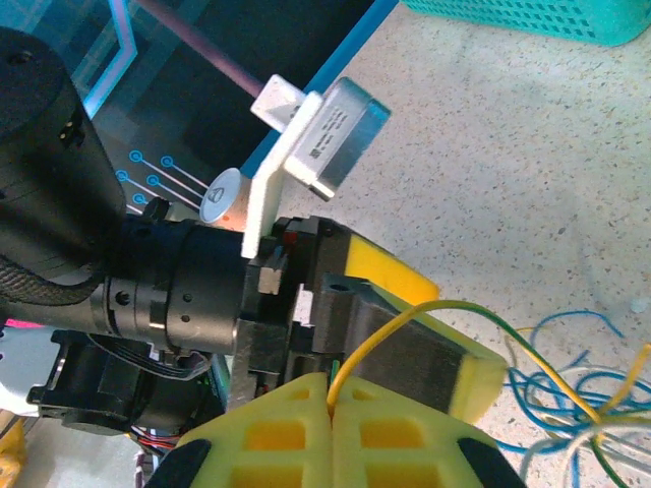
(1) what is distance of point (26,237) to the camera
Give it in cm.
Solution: 11.6 centimetres.
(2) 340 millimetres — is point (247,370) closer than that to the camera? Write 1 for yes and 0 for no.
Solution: 1
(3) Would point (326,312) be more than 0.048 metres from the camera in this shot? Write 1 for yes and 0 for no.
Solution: 1
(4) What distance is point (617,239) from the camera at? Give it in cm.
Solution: 23.5 centimetres.
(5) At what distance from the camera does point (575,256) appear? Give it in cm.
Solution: 24.7 centimetres.
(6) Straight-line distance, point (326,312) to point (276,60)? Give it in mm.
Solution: 558 millimetres.
